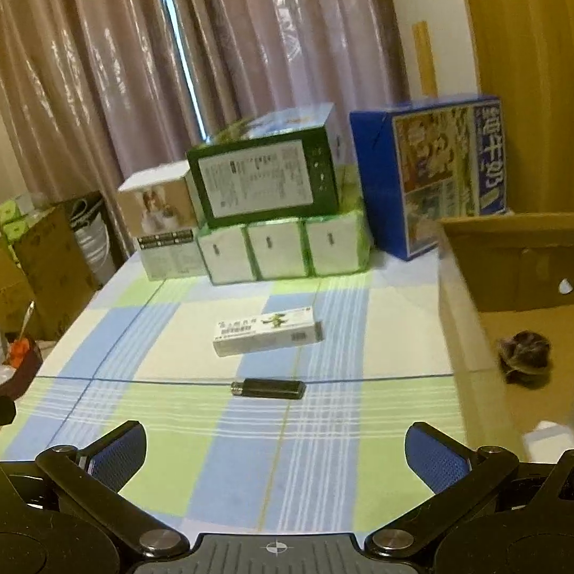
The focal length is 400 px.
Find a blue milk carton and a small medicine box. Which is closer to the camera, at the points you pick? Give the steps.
Blue milk carton: at (446, 174), depth ≈ 53.3 cm
Small medicine box: at (269, 329), depth ≈ 47.4 cm
Compare the depths: 47.4 < 53.3
Closer to the camera: small medicine box
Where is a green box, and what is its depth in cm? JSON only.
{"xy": [267, 176], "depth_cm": 51.8}
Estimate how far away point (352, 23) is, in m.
1.112
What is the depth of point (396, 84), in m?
1.206
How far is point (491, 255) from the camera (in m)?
0.394
